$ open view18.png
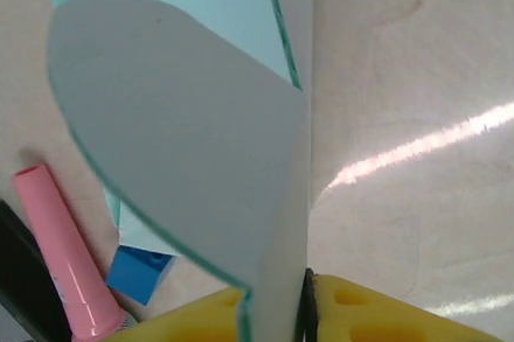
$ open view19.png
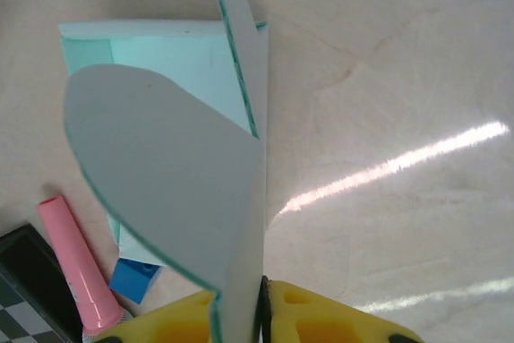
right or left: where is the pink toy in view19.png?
Left
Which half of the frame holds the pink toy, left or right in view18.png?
Left
